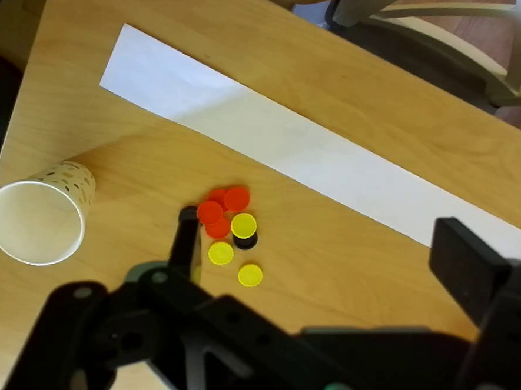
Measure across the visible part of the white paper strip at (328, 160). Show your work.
Actual size: about 7.2 cm
Endpoints: (314, 189), (341, 136)
Size in the image = sqrt((341 - 314)^2 + (189 - 136)^2) = 59 px
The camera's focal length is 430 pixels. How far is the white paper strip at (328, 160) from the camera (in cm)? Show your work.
Distance from the camera = focal length * actual size / size in the image = 430 * 7.2 / 59 = 52.5 cm
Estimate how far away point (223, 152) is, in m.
0.512
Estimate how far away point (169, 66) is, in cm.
47.5
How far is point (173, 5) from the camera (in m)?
0.455
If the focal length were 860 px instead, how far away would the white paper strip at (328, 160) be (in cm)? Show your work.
Distance from the camera = focal length * actual size / size in the image = 860 * 7.2 / 59 = 104.9 cm
